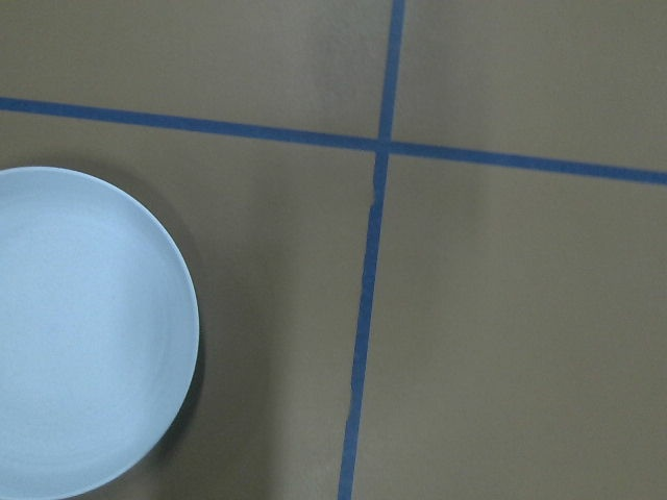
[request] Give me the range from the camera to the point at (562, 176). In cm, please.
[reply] approximately 36.8 cm
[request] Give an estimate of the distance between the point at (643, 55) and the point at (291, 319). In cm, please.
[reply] approximately 34.1 cm
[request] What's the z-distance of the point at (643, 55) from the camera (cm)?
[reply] approximately 37.4 cm
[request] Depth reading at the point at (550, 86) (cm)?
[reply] approximately 37.1 cm
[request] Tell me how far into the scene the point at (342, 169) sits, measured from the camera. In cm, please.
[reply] approximately 36.6 cm
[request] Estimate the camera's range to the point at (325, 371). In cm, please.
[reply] approximately 35.9 cm
